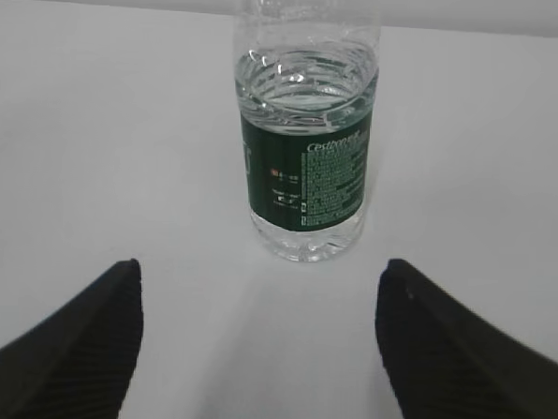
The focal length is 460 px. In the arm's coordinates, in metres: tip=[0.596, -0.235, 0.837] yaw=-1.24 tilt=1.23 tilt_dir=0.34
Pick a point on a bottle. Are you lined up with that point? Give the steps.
Bottle: at (313, 205)
Where the gripper would land, going straight down: (261, 407)
Gap right in the picture ≈ 0.027 m
Gap up in the picture ≈ 0.075 m
Picture right, in the arm's axes = (cos(yaw), sin(yaw)) = (cos(-1.24), sin(-1.24)) = (0.325, -0.946)
Picture up, in the arm's axes = (-sin(yaw), cos(yaw)) = (0.946, 0.325)
Move = gap right × picture right + gap up × picture up = 0.027 × (0.325, -0.946) + 0.075 × (0.946, 0.325) = (0.080, -0.001) m
Goal = tip + move = (0.596, -0.235) + (0.080, -0.001) = (0.676, -0.236) m
Distance to move = √(0.080² + (-0.001)²) = 0.080 m
Lined up (within 0.02 m)? 0.080 ≥ 0.02, so no
